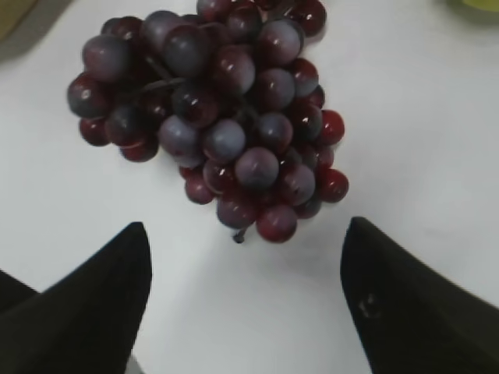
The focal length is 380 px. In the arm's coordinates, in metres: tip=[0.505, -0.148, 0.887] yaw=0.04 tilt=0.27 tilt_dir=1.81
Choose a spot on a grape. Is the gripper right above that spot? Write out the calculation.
Grape: pixel (227, 117)
Spot straight below the gripper: (250, 224)
Error right in the image: about -0.009 m
Error up in the image: about 0.041 m
Image right, in the arm's axes = (cos(yaw), sin(yaw)) = (cos(0.04), sin(0.04)) = (0.999, 0.040)
Image up, in the arm's axes = (-sin(yaw), cos(yaw)) = (-0.040, 0.999)
Move = error right * image right + error up * image up = -0.009 * (0.999, 0.040) + 0.041 * (-0.040, 0.999) = (-0.011, 0.041) m
New position = tip + move = (0.505, -0.148) + (-0.011, 0.041) = (0.494, -0.107) m
Length of the move = sqrt((-0.011)^2 + 0.041^2) = 0.042 m
Lined up (within 0.02 m)? 0.042 >= 0.02, so no
